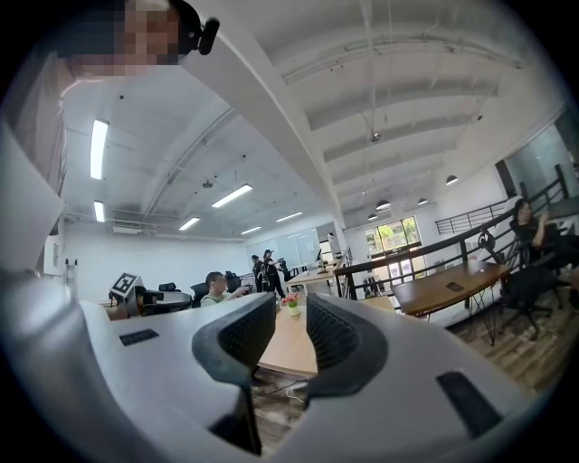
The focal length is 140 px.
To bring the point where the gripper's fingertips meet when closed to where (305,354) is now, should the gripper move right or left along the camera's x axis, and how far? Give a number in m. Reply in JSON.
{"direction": "right", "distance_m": 0.087}

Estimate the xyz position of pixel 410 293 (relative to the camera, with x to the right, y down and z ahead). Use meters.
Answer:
(1.001, 0.542, 0.849)

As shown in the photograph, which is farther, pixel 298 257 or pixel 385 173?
pixel 298 257

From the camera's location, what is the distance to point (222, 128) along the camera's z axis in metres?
1.834

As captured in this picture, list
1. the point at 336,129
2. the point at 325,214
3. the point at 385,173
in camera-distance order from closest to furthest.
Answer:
the point at 336,129 < the point at 385,173 < the point at 325,214

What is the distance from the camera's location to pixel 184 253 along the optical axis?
4782 mm

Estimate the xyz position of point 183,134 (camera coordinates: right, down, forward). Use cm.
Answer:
(-180.4, -159.6, 167.0)

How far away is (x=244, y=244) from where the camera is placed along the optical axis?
24.783 ft

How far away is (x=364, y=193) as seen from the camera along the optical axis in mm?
5595

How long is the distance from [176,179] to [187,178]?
0.955 feet

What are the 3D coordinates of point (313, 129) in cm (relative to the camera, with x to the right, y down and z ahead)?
(46.8, -196.7, 234.2)

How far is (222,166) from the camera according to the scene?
3.045 metres

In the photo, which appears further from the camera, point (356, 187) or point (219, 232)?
point (219, 232)

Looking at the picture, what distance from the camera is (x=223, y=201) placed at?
9.906 ft

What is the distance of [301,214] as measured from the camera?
257.48 inches

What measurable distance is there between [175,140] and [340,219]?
514.1cm

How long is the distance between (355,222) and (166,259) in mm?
8926

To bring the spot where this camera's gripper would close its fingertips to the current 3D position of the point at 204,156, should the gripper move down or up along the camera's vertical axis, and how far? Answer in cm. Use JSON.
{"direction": "up", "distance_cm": 164.4}

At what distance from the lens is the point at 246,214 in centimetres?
650.6

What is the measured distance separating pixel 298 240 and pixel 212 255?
4.181m

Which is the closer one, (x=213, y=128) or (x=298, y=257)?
(x=213, y=128)

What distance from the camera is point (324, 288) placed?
13.823 ft

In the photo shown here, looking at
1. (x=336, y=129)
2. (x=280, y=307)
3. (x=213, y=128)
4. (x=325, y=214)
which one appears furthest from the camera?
(x=325, y=214)

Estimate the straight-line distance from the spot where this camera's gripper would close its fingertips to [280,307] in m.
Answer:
1.473

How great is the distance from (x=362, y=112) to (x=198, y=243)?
7.162 metres

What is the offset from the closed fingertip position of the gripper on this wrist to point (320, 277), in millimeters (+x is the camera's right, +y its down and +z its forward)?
(596, 880, 2381)

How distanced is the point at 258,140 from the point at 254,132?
9.52 inches
